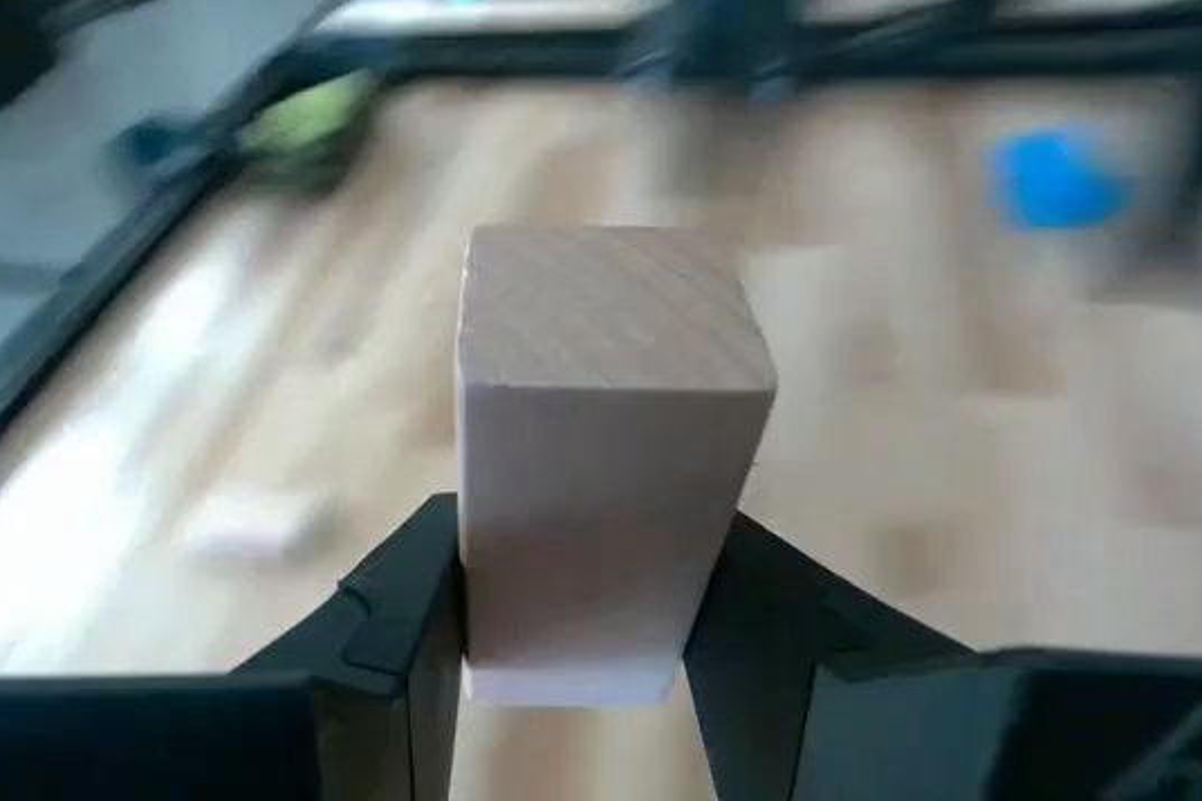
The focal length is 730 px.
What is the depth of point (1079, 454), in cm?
31.8
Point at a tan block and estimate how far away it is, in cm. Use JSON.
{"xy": [615, 364], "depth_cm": 6.8}
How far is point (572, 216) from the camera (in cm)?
48.3
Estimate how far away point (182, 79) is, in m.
2.859
